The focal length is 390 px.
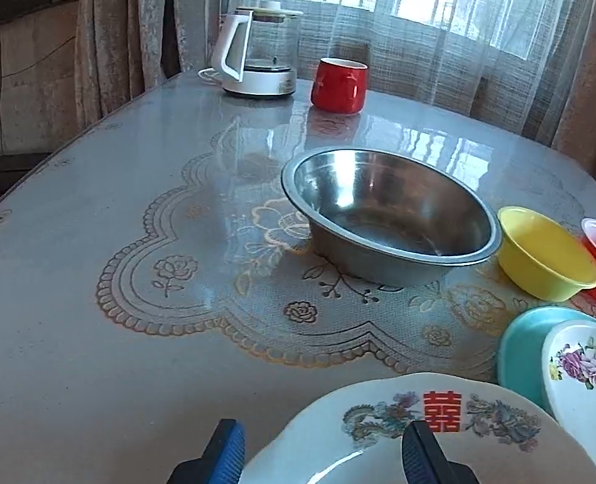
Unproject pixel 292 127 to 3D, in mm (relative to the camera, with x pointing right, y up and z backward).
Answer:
(-10, 166, -542)

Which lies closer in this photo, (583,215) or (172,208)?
(172,208)

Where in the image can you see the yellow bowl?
[544,255]

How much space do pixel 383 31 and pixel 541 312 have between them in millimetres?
991

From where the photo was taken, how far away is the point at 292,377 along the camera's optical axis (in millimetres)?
206

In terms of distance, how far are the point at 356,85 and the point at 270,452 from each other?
57.9cm

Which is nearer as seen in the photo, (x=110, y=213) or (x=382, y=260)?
(x=382, y=260)

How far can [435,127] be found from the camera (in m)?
0.669

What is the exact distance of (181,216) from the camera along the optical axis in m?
0.325

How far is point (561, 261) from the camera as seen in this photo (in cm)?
32.6

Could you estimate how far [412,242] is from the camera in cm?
33.1

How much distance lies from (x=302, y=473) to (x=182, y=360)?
106 millimetres

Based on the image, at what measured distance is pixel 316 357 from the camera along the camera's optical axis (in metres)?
0.219

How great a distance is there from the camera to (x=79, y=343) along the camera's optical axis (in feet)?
0.677

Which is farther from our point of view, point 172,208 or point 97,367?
point 172,208

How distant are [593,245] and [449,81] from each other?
868mm

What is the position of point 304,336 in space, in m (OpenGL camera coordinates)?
(0.004, -0.058, -0.231)

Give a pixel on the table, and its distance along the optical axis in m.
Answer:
(42, 327), 0.212 m

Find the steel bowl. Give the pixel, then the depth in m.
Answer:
(390, 215), 0.354 m

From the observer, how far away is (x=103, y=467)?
14.7 cm
